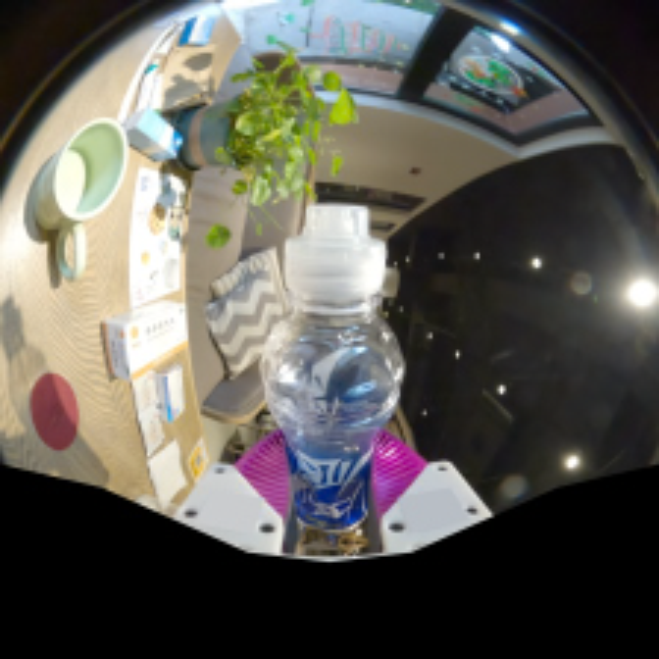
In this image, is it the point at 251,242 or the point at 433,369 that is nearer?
the point at 251,242

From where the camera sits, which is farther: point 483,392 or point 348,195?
point 348,195

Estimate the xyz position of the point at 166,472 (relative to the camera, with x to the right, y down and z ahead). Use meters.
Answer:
(-0.329, 0.287, 0.368)

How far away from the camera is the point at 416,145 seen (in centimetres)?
169.8

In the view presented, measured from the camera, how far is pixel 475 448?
9.356 feet

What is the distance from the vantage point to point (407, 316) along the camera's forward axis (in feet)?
17.14

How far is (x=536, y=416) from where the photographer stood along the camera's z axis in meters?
1.89

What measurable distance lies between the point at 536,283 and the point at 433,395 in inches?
108.17

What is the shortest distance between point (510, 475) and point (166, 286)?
11.331 feet

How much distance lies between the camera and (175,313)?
1.150 feet

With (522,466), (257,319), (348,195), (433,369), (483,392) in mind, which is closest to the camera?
(257,319)

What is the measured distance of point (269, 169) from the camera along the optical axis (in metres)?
0.34

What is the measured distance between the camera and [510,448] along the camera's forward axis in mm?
2190

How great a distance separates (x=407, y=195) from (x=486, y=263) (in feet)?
4.86

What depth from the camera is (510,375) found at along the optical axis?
7.908 ft

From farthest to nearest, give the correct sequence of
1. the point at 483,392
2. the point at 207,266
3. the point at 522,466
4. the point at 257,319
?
the point at 483,392
the point at 522,466
the point at 257,319
the point at 207,266

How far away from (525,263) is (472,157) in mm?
1282

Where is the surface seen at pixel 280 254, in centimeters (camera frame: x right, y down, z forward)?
(-26.9, -39.5, 132.4)

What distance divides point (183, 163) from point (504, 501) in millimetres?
3779

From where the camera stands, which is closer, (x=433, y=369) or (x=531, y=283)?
(x=531, y=283)

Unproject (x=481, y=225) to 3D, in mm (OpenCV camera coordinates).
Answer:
(1996, -1372, 2794)

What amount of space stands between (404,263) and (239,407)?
4953 millimetres

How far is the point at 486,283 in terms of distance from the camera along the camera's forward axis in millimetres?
2824
